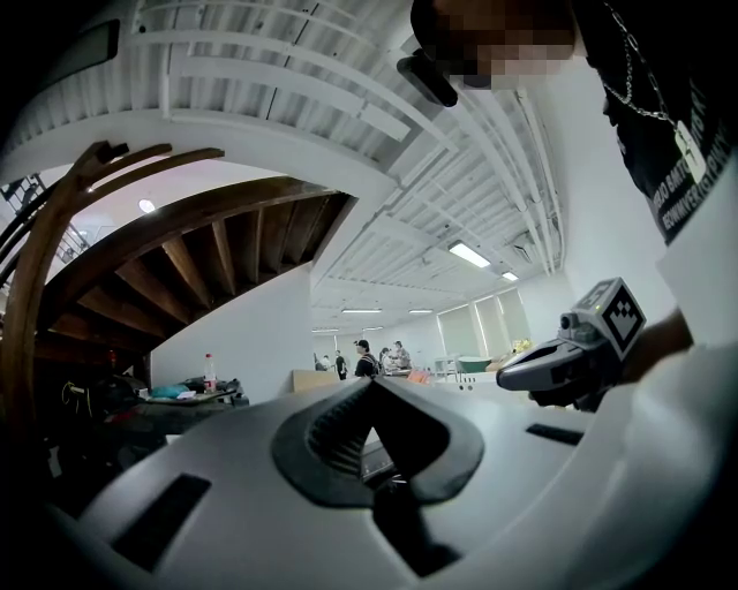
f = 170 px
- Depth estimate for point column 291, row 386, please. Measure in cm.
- Close to 171.9 cm.
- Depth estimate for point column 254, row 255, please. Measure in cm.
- Close to 127.1 cm.
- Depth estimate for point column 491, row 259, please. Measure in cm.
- Close to 322.5 cm.
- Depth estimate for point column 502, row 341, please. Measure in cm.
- Close to 491.7 cm.
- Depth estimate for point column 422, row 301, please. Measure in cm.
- Close to 555.5 cm.
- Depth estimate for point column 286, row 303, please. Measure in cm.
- Close to 197.4 cm.
